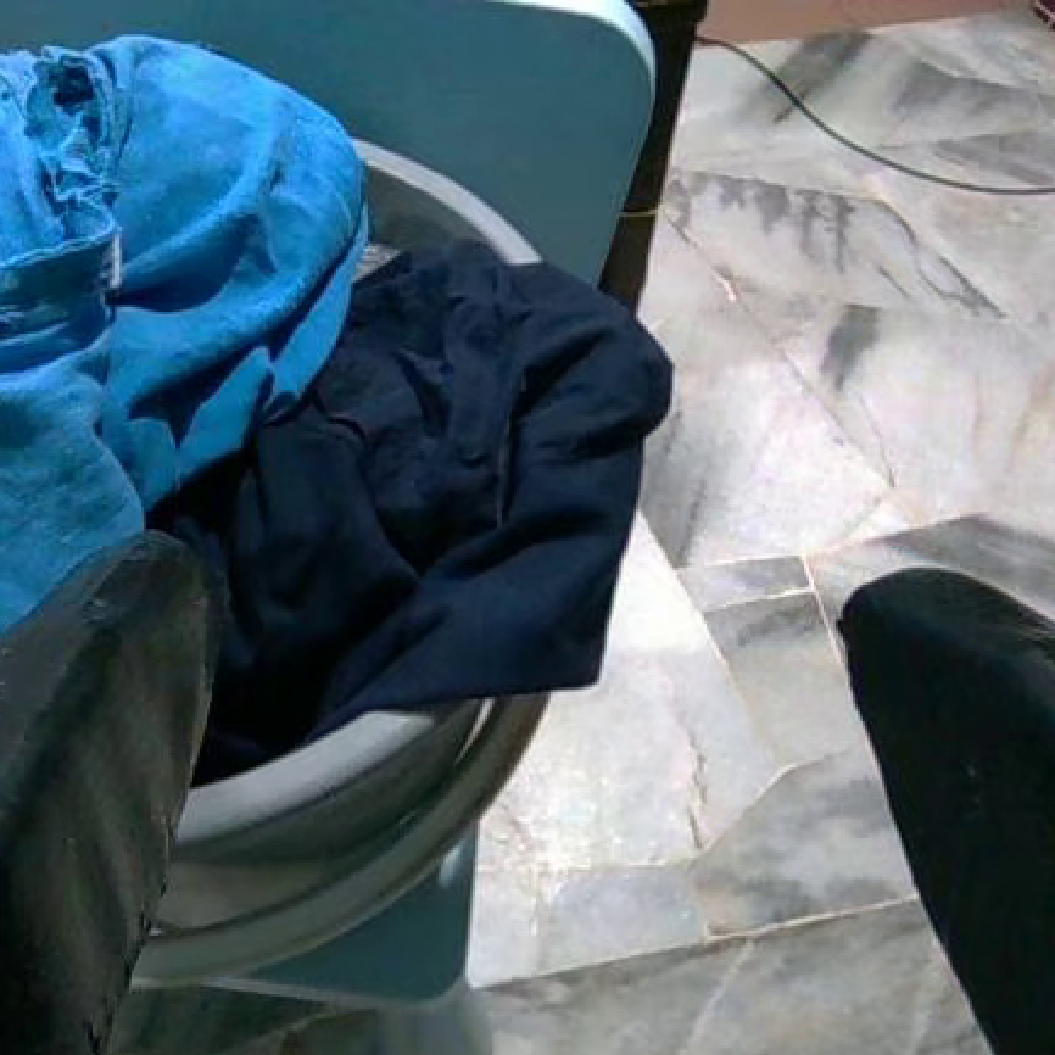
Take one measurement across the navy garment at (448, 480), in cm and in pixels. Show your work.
True size ≈ 14.8 cm
Edge pixels: (205, 542), (652, 430)
Apparent size = √((652 − 205)² + (542 − 430)²) = 461 px
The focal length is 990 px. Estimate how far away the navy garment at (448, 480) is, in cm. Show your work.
Distance from the camera = focal length × true size / apparent size = 990 × 14.8 / 461 = 31.8 cm
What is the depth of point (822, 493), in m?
1.078
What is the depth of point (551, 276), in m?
0.346
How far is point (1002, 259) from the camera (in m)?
1.305
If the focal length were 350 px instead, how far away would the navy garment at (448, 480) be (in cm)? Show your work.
Distance from the camera = focal length × true size / apparent size = 350 × 14.8 / 461 = 11.2 cm
